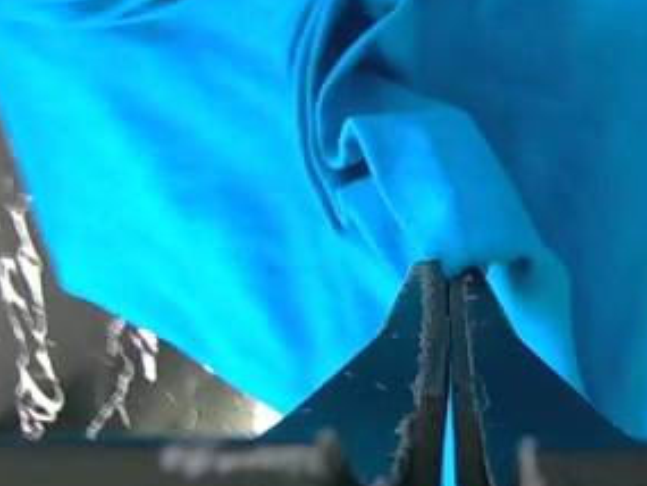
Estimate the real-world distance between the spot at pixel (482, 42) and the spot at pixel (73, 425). 27.5 cm.
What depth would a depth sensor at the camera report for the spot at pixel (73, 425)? 41.6 cm.
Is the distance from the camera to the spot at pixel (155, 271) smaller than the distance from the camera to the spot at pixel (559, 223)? No.
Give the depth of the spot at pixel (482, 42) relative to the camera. 22.4 cm.
